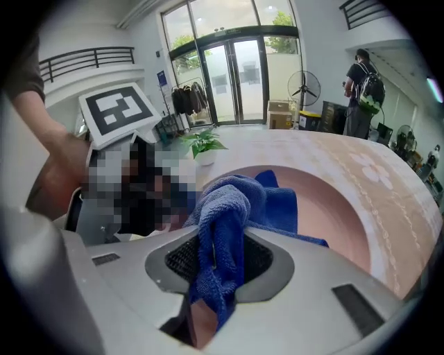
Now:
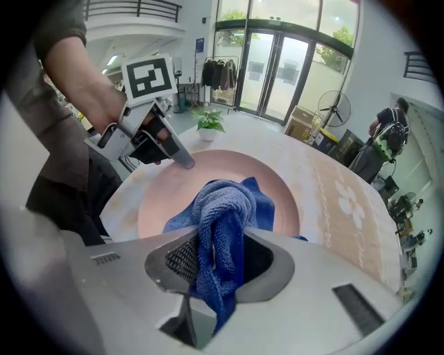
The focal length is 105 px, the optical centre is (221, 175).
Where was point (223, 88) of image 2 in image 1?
[197, 110]
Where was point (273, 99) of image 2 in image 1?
[246, 103]
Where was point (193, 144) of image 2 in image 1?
[194, 175]
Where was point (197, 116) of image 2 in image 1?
[188, 142]
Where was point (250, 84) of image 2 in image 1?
[220, 97]
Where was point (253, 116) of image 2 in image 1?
[234, 126]
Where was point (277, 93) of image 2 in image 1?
[248, 97]
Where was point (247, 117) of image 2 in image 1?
[229, 129]
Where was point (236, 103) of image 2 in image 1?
[213, 120]
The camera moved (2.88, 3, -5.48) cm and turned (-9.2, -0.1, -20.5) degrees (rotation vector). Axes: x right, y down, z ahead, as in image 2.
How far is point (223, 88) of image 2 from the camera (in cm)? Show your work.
Same point in image 1: (197, 110)
Lens distortion: too large to triangulate
Depth by eye ≈ 225.3 cm
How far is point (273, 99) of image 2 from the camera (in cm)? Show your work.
Same point in image 1: (246, 103)
Lens distortion: too large to triangulate
Depth by eye ≈ 231.5 cm
